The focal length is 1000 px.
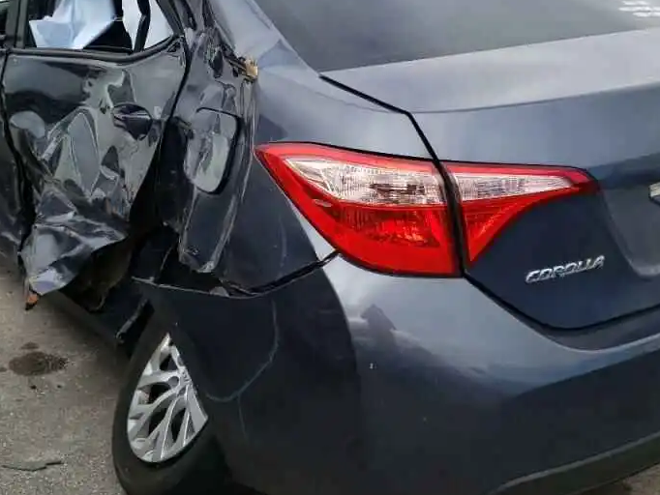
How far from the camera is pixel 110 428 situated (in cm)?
312

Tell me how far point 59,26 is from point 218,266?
146cm

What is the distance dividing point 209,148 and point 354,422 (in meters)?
0.68

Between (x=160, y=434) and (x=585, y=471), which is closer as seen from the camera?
(x=585, y=471)

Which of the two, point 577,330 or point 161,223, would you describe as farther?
point 161,223

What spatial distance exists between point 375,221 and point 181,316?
2.00ft

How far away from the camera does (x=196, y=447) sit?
2.43 m

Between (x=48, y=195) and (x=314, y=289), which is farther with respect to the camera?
(x=48, y=195)

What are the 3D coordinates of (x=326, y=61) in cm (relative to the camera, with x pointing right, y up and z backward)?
(-1, 40, -214)

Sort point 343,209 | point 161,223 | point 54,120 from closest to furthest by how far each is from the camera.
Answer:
point 343,209, point 161,223, point 54,120

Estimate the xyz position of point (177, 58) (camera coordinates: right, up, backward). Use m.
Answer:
(-0.37, 0.46, -2.42)

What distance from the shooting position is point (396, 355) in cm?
188

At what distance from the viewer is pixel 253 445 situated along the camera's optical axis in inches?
85.5

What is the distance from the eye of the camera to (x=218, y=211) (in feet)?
6.99

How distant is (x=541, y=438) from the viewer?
1.95 m

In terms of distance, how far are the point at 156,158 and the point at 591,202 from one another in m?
1.05

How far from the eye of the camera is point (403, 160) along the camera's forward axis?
1861mm

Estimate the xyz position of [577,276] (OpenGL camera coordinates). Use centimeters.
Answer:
(49, -6, -197)

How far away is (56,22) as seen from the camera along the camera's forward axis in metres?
3.22

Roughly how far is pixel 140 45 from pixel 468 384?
1.50 metres

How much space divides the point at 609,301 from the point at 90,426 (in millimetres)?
1786

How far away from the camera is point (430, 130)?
1.87m

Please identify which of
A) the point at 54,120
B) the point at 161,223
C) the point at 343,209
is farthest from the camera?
the point at 54,120
